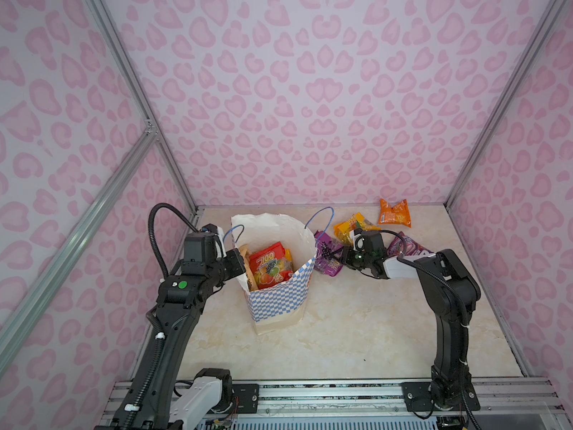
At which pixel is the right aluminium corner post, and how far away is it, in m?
(555, 7), 0.700 m
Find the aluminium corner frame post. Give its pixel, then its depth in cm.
(121, 52), 75.7 cm
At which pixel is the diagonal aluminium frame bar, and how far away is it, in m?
(38, 288), 0.535 m
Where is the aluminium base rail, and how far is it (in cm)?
(285, 400), 75.6 cm
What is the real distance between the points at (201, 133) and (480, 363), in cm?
120.1
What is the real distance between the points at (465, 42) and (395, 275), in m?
0.710
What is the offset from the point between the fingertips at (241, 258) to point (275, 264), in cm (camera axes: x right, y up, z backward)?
8.5, -3.0, -9.3
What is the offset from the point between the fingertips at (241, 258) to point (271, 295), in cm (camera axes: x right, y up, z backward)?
9.0, -9.4, 4.0
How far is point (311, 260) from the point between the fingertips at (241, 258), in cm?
20.0
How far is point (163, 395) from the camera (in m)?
0.455
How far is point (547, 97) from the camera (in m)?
0.762
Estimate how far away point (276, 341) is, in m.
0.847
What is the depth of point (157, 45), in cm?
77.6
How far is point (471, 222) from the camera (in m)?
1.134
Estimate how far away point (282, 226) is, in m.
0.877
